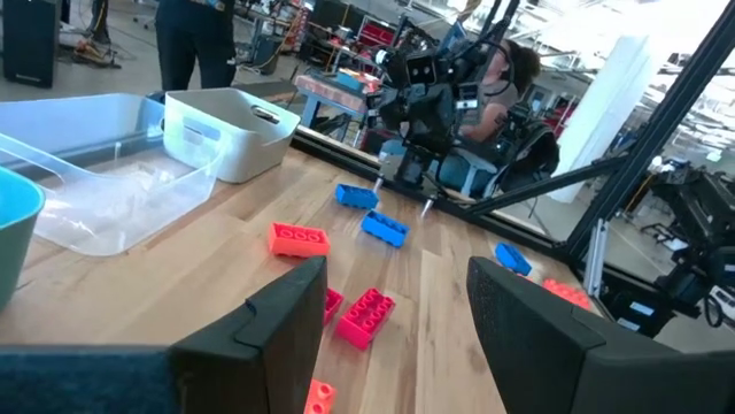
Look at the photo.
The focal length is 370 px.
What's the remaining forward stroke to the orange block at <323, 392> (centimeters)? 9.8
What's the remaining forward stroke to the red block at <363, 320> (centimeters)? 18.8
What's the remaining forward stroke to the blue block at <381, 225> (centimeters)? 39.6
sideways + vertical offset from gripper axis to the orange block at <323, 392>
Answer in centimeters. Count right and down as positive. -4.2, 14.7
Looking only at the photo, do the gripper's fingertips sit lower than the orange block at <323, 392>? no
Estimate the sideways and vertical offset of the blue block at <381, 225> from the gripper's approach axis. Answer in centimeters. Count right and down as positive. 0.5, 14.6
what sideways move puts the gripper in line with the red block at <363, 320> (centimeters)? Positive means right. -1.7
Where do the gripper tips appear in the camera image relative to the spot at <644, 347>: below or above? above
